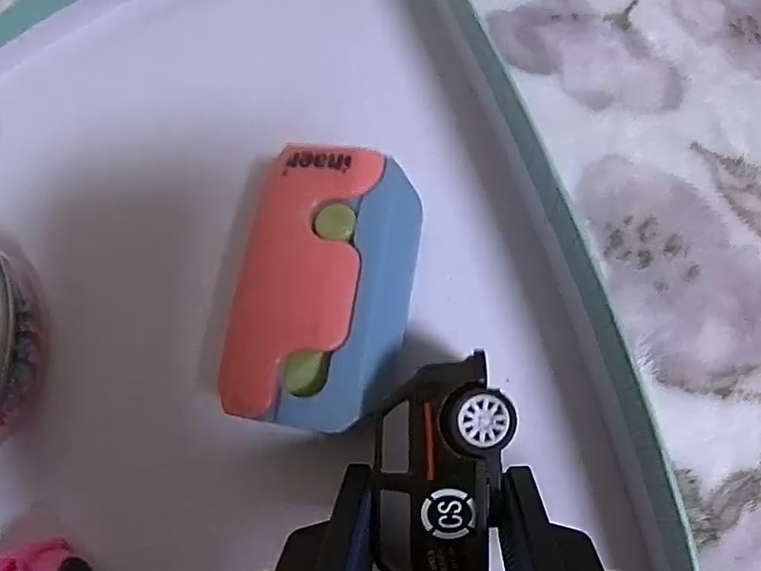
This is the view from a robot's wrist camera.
Where in the image do you see a coral-and-blue box, and how far from the camera (in centimetres)?
=> (322, 293), 12.7 cm
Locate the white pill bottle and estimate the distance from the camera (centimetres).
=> No white pill bottle in view
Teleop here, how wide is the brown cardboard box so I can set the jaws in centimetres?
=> Not found
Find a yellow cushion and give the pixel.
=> Not in the image
Where in the image do you see the black toy car, and how far from the camera (in centimetres)?
=> (453, 513), 10.4 cm
